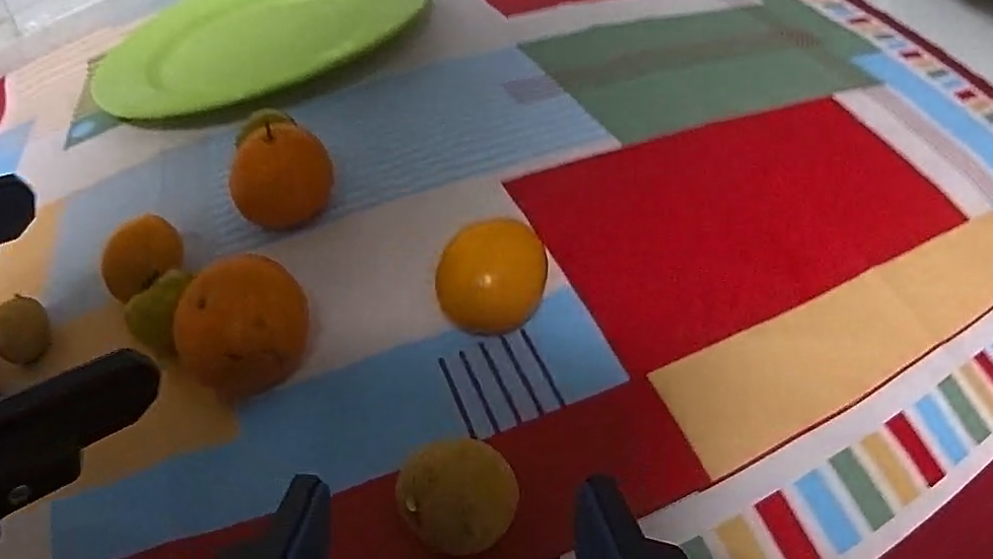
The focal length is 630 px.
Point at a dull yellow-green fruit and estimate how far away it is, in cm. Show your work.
Position in the image: (456, 486)
Endpoints: (397, 497), (518, 497)
Apparent size = 518 - 397 = 121 px
Real size ≈ 2.8 cm
Distance = focal length · real size / apparent size = 630 · 2.8 / 121 = 14.6 cm
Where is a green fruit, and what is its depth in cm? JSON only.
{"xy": [152, 307], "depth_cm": 18.4}
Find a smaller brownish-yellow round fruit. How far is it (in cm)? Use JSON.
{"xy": [147, 243], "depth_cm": 20.4}
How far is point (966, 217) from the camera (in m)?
0.203
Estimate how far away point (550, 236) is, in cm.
21.6
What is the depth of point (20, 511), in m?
0.164
